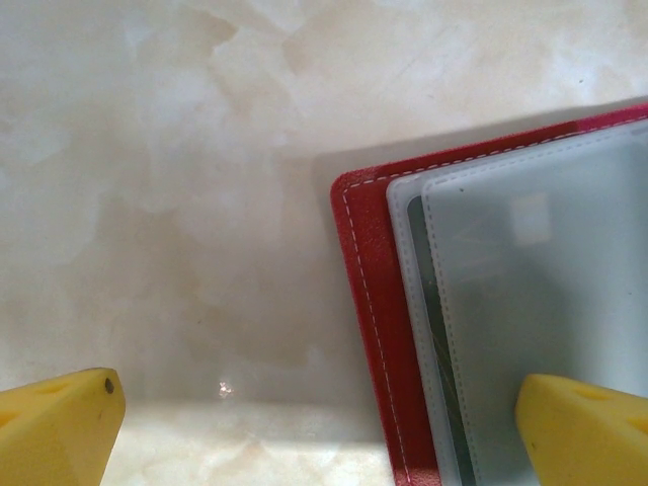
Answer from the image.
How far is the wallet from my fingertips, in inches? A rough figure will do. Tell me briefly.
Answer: Roughly 2 inches.
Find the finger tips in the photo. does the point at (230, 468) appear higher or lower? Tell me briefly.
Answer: The point at (230, 468) is lower in the photo.
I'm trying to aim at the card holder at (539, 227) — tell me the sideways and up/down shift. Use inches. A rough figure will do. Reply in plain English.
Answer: Needs 2 inches right and 1 inch up to point at the card holder at (539, 227).
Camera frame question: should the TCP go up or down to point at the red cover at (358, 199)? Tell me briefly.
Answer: In the picture, up.
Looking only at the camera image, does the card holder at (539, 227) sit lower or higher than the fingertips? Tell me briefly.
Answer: The card holder at (539, 227) is higher in the camera image.
